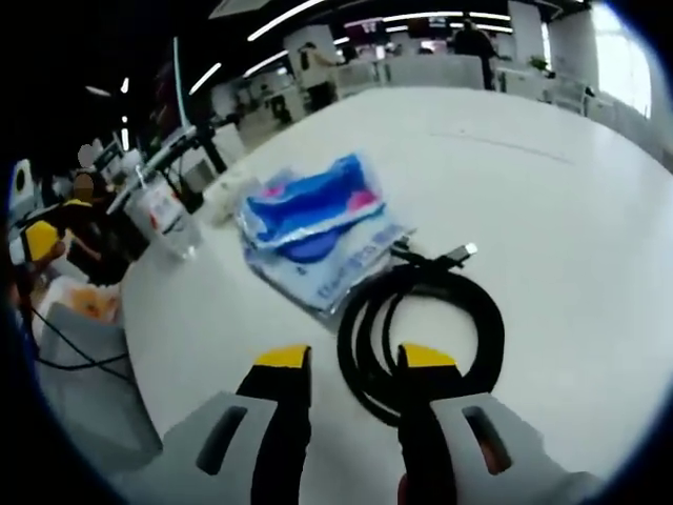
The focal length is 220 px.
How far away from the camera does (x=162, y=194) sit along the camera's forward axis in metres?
0.211

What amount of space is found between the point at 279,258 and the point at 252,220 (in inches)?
2.00

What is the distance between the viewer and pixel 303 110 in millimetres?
3390

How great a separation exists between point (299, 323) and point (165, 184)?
0.257 meters

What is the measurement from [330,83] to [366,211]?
3287 mm

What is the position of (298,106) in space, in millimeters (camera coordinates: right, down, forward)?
(-886, -2503, 3357)

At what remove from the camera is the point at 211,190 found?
266 millimetres

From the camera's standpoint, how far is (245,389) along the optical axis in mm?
64

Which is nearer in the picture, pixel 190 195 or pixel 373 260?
pixel 373 260

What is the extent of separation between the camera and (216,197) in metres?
0.265

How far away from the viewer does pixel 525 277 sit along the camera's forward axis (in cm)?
13.2

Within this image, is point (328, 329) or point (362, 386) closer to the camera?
point (362, 386)

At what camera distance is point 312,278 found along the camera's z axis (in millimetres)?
175

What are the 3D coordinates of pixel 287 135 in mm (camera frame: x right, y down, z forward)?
(-167, -309, 548)

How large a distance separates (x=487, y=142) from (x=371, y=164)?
0.662 feet

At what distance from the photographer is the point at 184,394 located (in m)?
0.127

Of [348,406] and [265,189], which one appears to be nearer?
[348,406]

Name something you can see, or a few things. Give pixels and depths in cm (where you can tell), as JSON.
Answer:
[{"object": "coiled black cable", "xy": [421, 316]}, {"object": "blue packets", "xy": [315, 216], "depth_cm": 21.5}]
